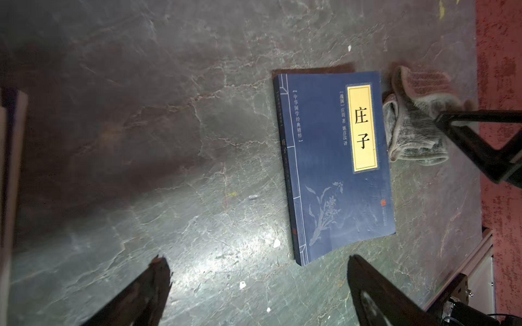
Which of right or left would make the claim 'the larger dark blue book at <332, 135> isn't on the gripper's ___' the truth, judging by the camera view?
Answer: left
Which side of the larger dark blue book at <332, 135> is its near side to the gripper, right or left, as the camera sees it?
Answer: left
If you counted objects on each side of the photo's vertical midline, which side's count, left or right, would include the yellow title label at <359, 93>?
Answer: right
